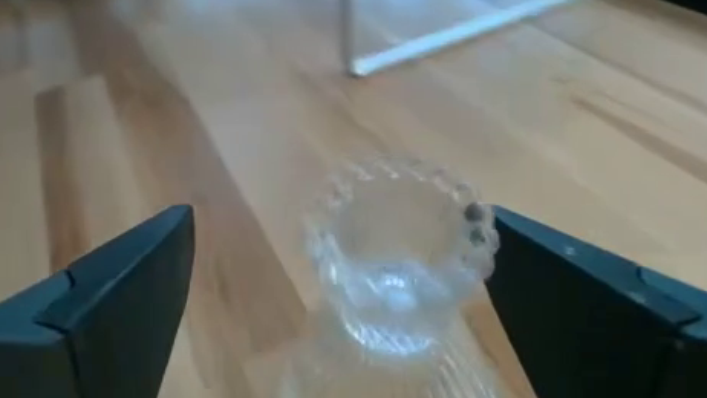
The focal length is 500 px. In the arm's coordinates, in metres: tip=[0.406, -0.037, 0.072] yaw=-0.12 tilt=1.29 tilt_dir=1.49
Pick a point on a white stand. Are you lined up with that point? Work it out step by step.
White stand: pixel (360, 66)
Where the gripper would land, going straight down: (365, 395)
Offset right in the image ≈ 0.017 m
Offset up in the image ≈ 0.191 m
Image right, in the arm's axes = (cos(yaw), sin(yaw)) = (cos(-0.12), sin(-0.12)) = (0.993, -0.120)
Image up, in the arm's axes = (-sin(yaw), cos(yaw)) = (0.120, 0.993)
Move = offset right · image right + offset up · image up = 0.017 · (0.993, -0.120) + 0.191 · (0.120, 0.993) = (0.040, 0.188) m
Target = tip + move = (0.406, -0.037) + (0.040, 0.188) = (0.446, 0.151) m
Distance to move = √(0.040² + 0.188²) = 0.192 m
Lined up (within 0.02 m)? 0.192 ≥ 0.02, so no
